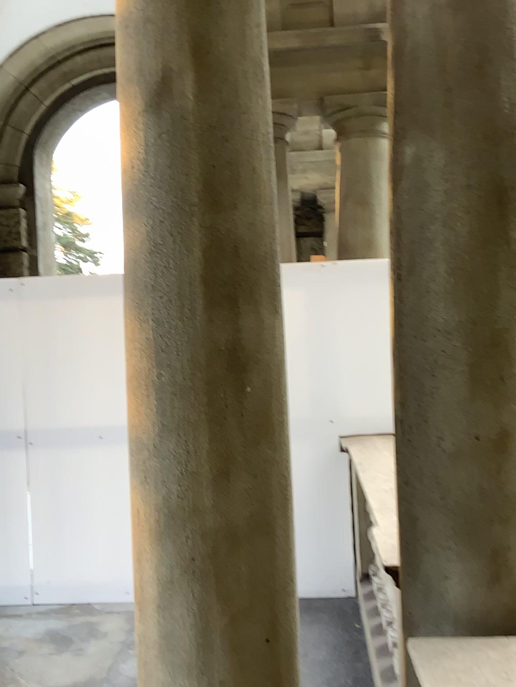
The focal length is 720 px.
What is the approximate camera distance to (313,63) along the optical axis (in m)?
4.57

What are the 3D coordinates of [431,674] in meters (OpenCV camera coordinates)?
(0.33, 0.64, 1.37)

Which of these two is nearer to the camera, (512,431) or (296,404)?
(512,431)

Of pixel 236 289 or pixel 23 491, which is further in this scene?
pixel 23 491

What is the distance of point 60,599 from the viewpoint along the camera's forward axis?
452 centimetres

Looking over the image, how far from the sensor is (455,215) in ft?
5.24

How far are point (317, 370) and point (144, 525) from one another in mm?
2880

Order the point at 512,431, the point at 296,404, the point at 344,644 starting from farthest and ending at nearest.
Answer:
the point at 296,404 > the point at 344,644 > the point at 512,431

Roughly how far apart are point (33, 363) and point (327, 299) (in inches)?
75.7

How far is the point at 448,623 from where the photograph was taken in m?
1.62

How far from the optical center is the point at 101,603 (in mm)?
4468

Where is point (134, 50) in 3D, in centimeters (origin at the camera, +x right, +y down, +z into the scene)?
(-29, -69, 169)

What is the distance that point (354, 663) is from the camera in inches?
139

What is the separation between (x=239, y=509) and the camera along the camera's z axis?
1643 millimetres

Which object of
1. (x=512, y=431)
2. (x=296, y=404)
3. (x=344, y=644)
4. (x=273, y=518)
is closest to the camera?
(x=512, y=431)

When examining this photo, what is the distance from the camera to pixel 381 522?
2.96 m

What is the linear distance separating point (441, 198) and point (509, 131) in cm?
20

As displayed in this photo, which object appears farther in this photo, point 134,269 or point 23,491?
point 23,491

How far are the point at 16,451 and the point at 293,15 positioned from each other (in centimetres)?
331

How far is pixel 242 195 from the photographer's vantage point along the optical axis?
5.48 feet

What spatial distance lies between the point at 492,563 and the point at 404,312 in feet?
1.94

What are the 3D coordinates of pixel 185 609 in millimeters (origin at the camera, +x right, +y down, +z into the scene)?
(-167, 613, 1643)

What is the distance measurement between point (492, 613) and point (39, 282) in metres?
3.74
